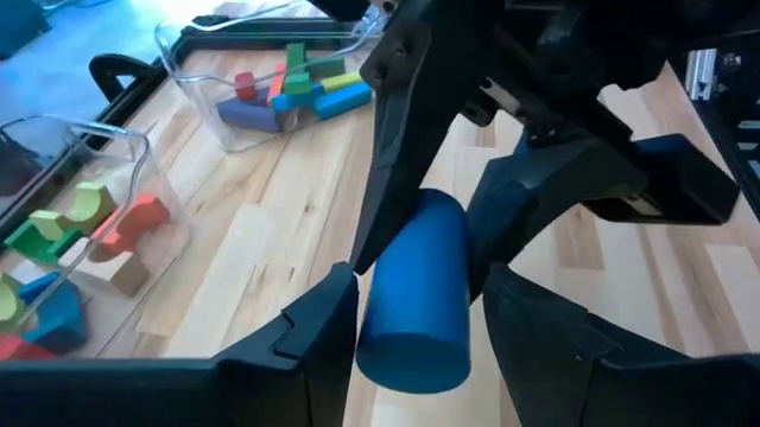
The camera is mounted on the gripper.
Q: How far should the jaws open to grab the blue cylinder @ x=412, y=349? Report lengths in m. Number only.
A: 0.028
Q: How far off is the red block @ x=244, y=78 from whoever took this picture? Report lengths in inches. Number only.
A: 20.7
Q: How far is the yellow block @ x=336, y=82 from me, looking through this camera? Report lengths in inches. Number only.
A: 19.9
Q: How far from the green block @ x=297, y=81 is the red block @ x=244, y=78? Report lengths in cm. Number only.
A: 10.5
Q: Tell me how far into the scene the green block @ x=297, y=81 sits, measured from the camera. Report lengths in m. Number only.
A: 0.469
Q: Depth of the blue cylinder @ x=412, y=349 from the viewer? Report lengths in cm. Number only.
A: 9.5
